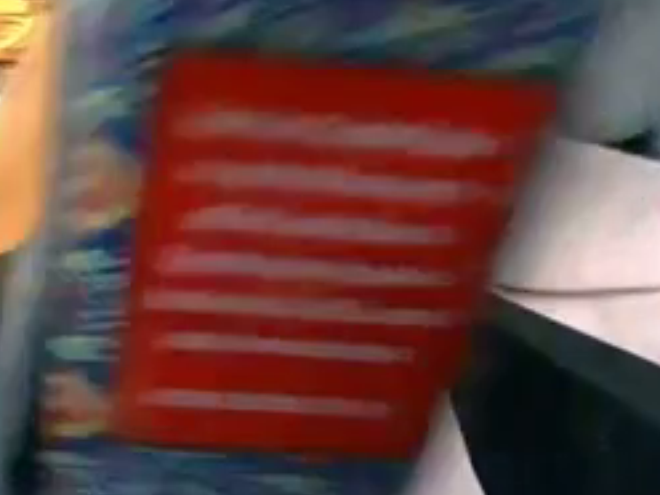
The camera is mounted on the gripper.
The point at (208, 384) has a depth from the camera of 8.1 cm.
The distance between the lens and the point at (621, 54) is 32.6 cm.
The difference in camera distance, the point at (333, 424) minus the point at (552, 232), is -24.1 cm.
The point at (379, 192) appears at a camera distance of 7.2 cm.
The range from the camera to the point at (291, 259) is 7.4 cm.
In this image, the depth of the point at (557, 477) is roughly 9.1 cm.
